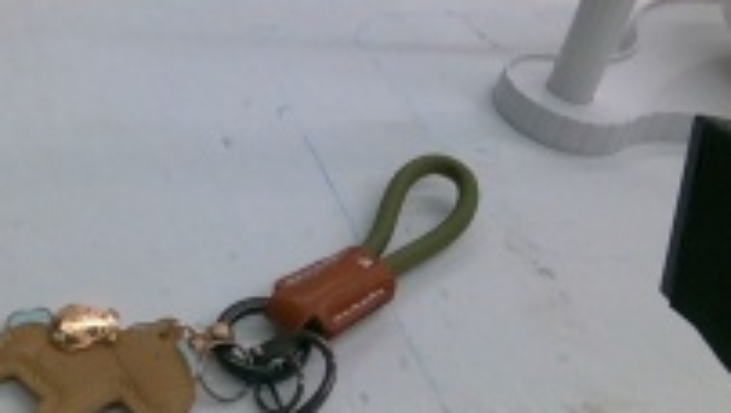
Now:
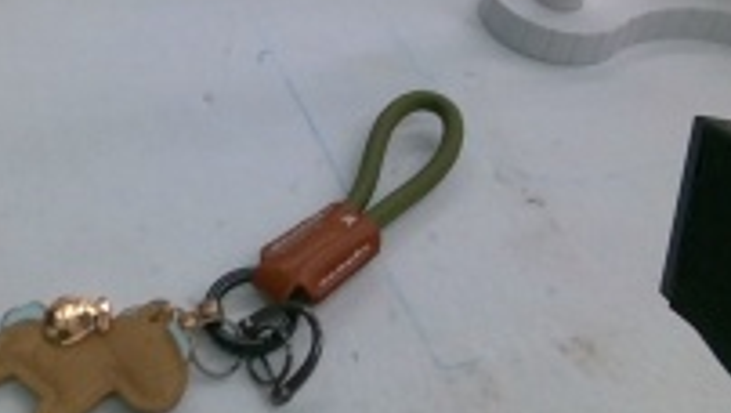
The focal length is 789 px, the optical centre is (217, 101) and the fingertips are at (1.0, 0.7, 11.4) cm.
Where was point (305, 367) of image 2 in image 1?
[316, 398]
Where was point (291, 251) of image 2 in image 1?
[306, 286]
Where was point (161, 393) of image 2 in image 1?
[167, 406]
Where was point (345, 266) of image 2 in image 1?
[360, 306]
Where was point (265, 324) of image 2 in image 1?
[277, 352]
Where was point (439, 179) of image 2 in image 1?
[454, 238]
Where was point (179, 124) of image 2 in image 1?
[196, 162]
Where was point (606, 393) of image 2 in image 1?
out of view
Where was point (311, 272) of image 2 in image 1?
[326, 307]
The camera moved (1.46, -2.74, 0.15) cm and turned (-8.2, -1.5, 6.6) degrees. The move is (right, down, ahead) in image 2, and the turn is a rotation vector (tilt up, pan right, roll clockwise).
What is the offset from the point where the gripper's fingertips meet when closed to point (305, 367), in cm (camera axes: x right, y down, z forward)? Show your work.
Same point in image 1: (316, 398)
Lens distortion: small
With the camera's turn undone = (316, 398) rotated by (8.2, 1.5, -6.6) degrees = (359, 262)
Disparity in y = 262 - 367 = -105 px
Pixels from centre = 262 - 101 = 161 px
Depth = (focal length * move down - pixels from centre * move ahead) / disparity = (789 * (-2.74) - 161 * 0.15) / (-105) = (-2161.86 - 24.15) / (-105) = -2186.01 / (-105) = 20.8 cm
Right of the camera = (x - centre x) * depth / focal length = (305 - 217) * 20.8 / 789 = 2.3 cm
Down from the camera = (y - centre y) * depth / focal length = (367 - 101) * 20.8 / 789 = 7.0 cm
From the fingertips = (right, down, depth) - fingertips = (2.3, 7.0, 20.8) - (1.0, 0.7, 11.4) = (1.3, 6.3, 9.4) cm
Between the fingers? no
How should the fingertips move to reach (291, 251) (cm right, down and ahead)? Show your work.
Same point in image 1: (306, 286)
Lens distortion: small
With the camera's turn undone = (306, 286) rotated by (8.2, 1.5, -6.6) degrees = (339, 158)
Disparity in y = 158 - 251 = -93 px
Pixels from centre = 158 - 101 = 57 px
Depth = (focal length * move down - pixels from centre * move ahead) / disparity = (789 * (-2.74) - 57 * 0.15) / (-93) = (-2161.86 - 8.55) / (-93) = -2170.41 / (-93) = 23.3 cm
Right of the camera = (x - centre x) * depth / focal length = (291 - 217) * 23.3 / 789 = 2.2 cm
Down from the camera = (y - centre y) * depth / focal length = (251 - 101) * 23.3 / 789 = 4.4 cm
From the fingertips = (right, down, depth) - fingertips = (2.2, 4.4, 23.3) - (1.0, 0.7, 11.4) = (1.2, 3.7, 11.9) cm
Between the fingers? no
